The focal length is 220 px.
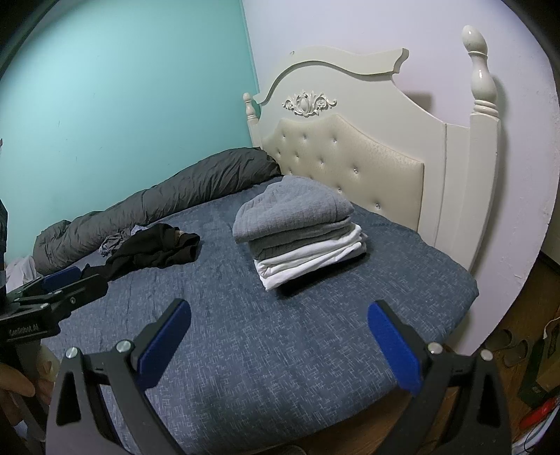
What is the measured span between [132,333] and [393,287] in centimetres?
66.6

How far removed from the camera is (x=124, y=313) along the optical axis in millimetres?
516

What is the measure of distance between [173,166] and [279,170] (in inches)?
28.61

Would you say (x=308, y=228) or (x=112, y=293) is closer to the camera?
(x=308, y=228)

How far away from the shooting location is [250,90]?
122.6cm

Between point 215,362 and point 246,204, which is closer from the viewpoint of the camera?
point 215,362

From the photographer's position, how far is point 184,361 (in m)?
0.371

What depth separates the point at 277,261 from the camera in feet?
1.465

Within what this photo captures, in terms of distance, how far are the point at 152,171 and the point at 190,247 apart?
2.959 ft

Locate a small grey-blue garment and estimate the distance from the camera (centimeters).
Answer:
(114,242), 84.5 centimeters

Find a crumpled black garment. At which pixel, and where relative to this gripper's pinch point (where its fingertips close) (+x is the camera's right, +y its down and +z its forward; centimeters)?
[154, 252], offset (-47.0, 0.3, 58.2)

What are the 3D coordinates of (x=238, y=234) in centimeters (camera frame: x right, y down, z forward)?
(-7.8, -1.4, 40.2)

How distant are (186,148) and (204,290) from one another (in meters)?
1.106

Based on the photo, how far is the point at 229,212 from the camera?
96.4 centimetres

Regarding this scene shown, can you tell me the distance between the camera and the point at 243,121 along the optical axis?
1324 millimetres

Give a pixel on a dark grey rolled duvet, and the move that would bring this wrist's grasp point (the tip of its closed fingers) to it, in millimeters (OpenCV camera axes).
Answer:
(168,196), offset (-596, -279, 898)

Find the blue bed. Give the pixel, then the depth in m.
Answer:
[263, 333], 0.408 m

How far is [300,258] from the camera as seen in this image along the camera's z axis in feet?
1.496

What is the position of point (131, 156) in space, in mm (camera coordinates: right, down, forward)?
(-982, -568, 1102)

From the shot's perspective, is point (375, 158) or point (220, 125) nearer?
point (375, 158)

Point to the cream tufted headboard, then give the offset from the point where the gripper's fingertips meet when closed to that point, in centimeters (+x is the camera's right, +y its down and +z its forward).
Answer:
(350, 158), offset (23.2, -31.4, 52.2)

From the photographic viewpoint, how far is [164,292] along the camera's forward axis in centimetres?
58.3
